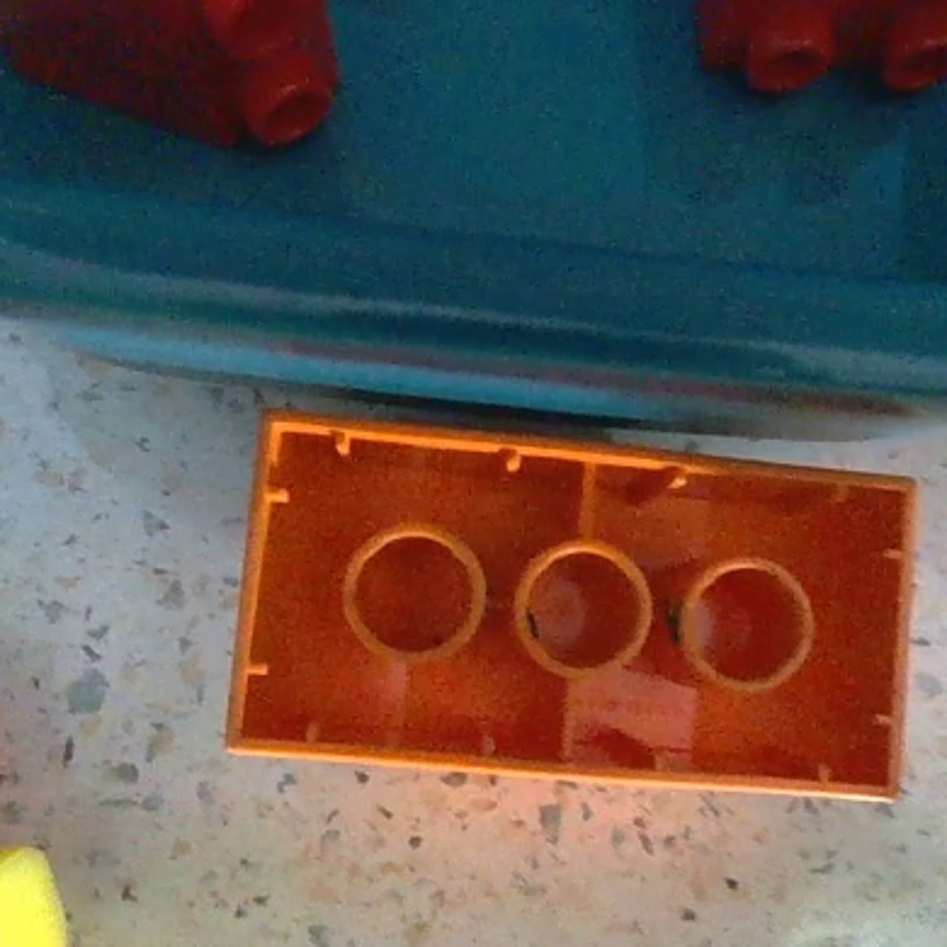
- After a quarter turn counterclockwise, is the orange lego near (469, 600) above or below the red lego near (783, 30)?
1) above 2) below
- 2
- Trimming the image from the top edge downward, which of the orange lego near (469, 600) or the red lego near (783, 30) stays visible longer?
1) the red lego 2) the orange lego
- 2
